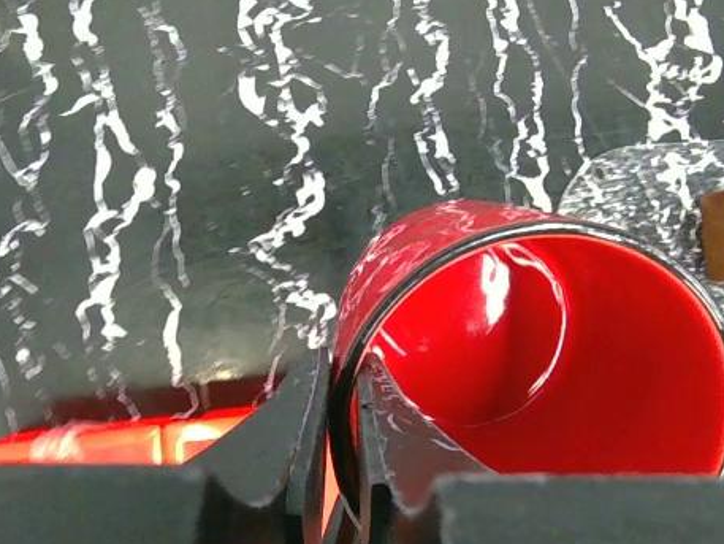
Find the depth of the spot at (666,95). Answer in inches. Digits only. 16.8
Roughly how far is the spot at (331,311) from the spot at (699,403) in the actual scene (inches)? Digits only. 10.6
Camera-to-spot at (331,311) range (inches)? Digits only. 15.7
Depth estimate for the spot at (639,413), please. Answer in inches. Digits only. 6.6
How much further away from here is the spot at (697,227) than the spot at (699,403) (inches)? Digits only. 10.9
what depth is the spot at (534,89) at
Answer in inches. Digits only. 16.4
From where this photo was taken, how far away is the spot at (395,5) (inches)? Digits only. 16.1
